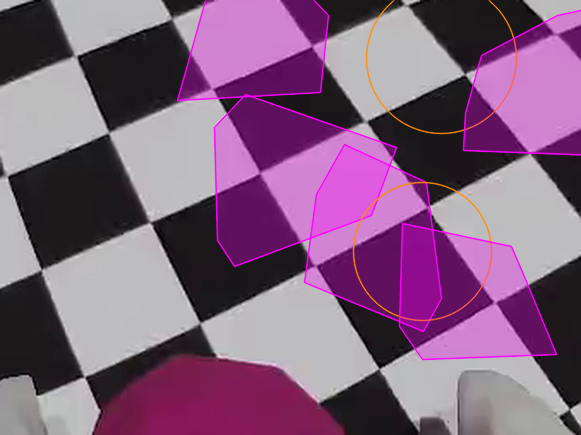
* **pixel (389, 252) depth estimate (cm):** 14
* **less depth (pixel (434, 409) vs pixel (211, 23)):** pixel (434, 409)
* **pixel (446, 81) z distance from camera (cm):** 16
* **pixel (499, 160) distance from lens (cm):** 15
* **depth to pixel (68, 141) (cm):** 16
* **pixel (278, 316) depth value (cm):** 14
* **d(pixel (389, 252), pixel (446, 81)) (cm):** 4
